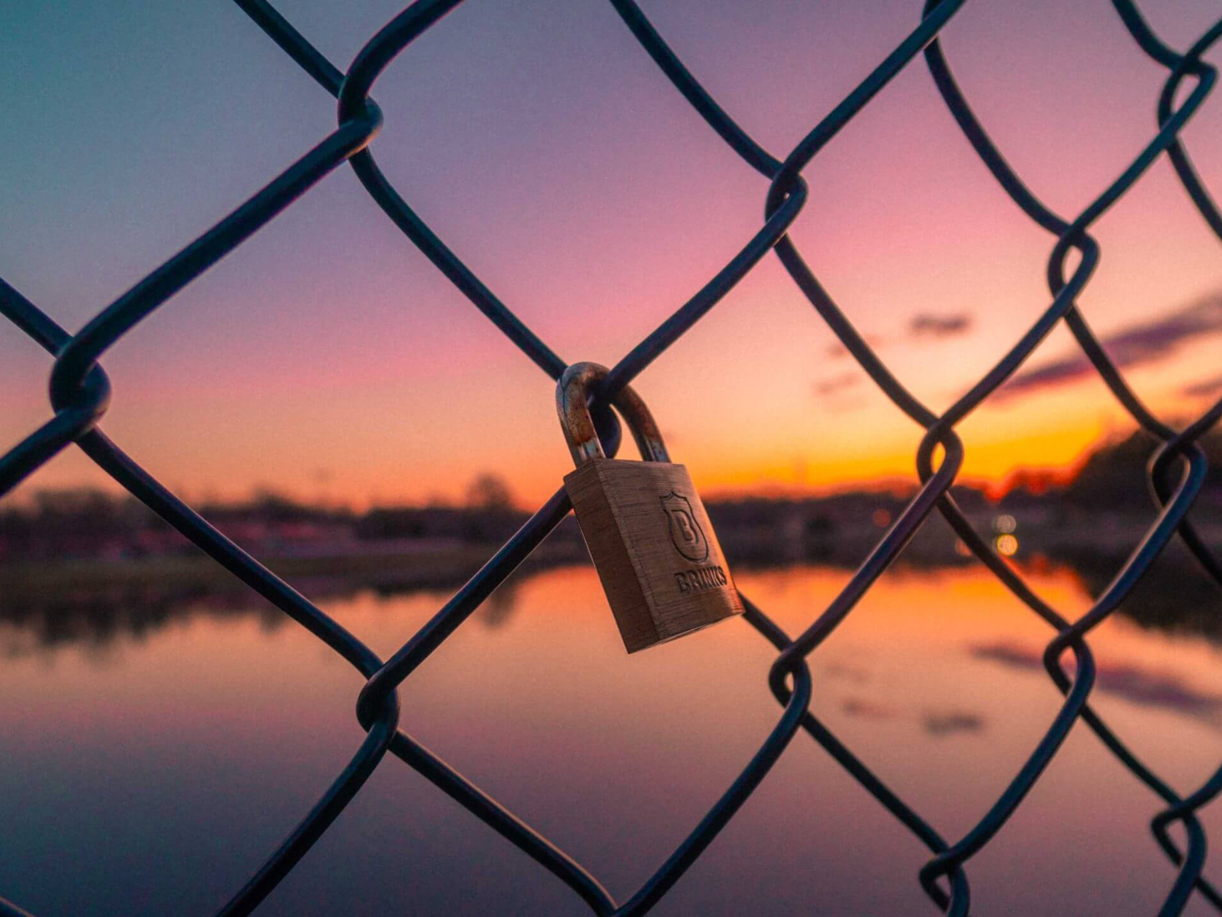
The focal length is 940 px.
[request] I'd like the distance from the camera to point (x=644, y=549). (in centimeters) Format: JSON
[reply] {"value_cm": 13.6}
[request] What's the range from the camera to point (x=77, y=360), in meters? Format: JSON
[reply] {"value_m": 0.107}
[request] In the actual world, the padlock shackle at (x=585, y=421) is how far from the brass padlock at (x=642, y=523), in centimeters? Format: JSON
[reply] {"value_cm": 1.8}
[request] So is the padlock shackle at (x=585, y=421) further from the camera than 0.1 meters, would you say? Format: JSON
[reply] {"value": true}
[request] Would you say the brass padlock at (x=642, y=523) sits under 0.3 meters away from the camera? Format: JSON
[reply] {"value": true}
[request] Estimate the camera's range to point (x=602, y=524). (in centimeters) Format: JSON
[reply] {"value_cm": 13.5}
